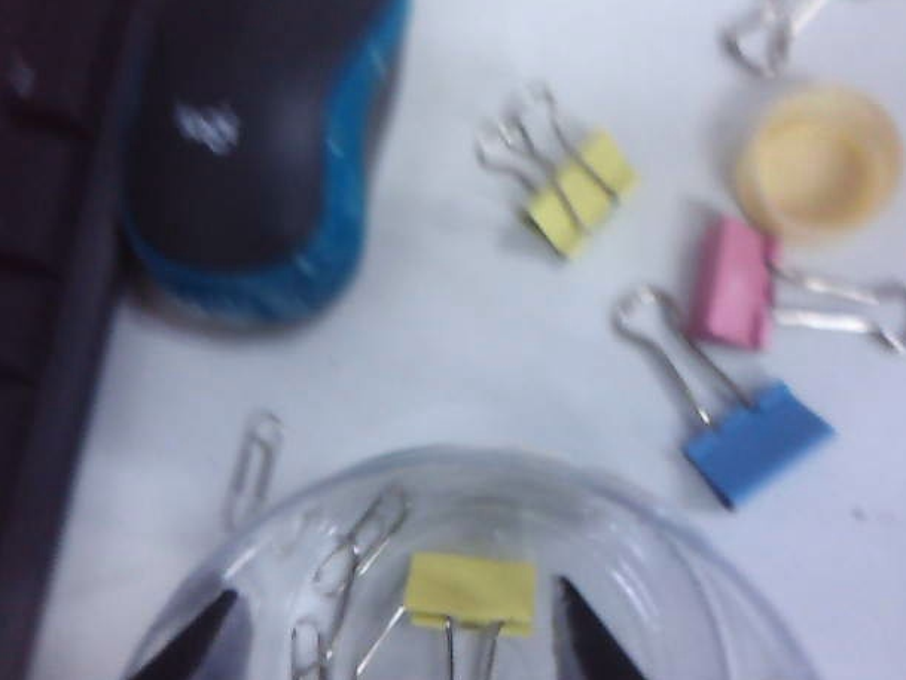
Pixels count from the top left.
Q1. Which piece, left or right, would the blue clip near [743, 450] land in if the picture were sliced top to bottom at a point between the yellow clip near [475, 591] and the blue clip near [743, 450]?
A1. right

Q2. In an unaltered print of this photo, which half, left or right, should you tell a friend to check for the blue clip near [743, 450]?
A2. right

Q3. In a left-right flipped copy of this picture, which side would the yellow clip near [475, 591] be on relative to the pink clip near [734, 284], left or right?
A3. right

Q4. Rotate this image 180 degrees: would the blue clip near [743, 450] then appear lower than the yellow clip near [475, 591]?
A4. yes

